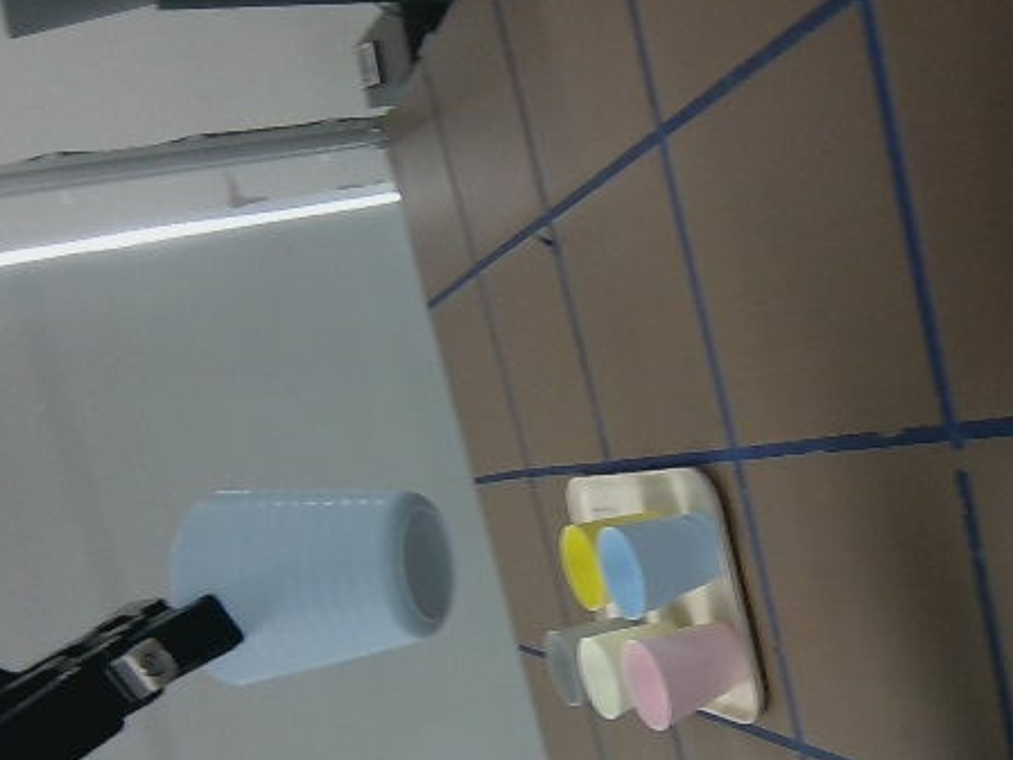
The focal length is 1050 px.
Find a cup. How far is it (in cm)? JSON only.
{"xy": [677, 675], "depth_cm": 74.4}
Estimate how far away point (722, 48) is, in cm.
57.0
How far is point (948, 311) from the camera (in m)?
0.502
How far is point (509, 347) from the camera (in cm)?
89.3
